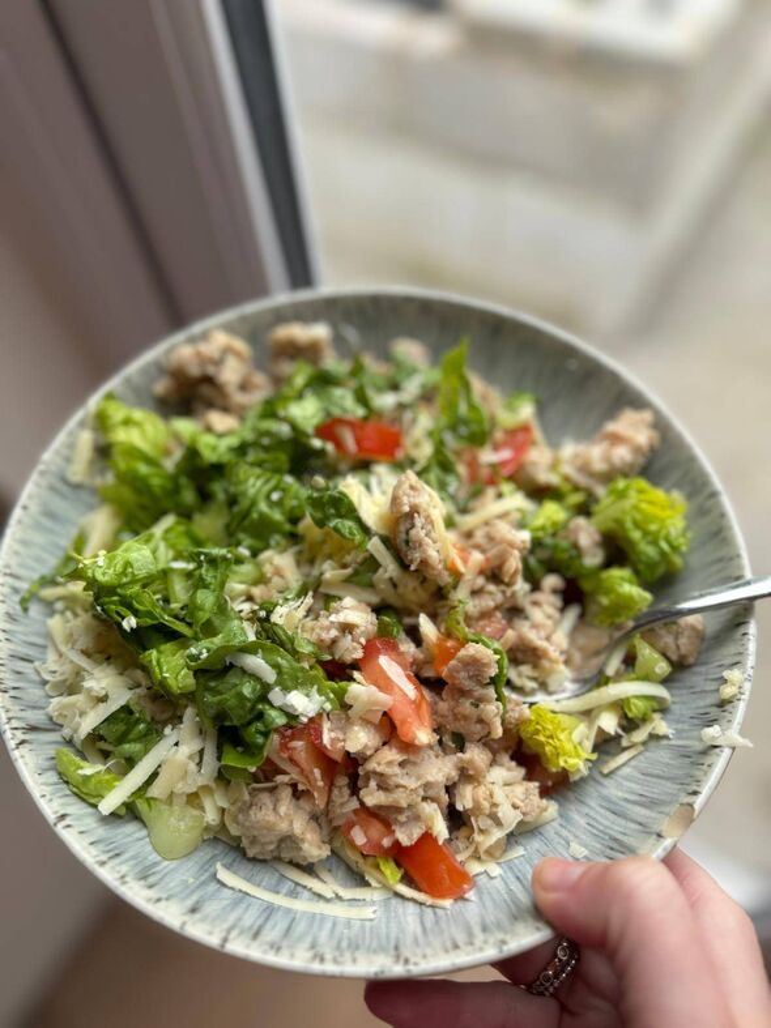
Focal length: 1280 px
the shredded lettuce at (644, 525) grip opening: 26 mm.
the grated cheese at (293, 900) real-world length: 45 mm.
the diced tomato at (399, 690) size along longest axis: 34 mm.
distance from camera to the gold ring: 395 mm.
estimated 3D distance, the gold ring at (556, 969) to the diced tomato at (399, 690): 104 mm.
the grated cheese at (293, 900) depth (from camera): 364 mm.
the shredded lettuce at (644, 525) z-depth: 412 mm.
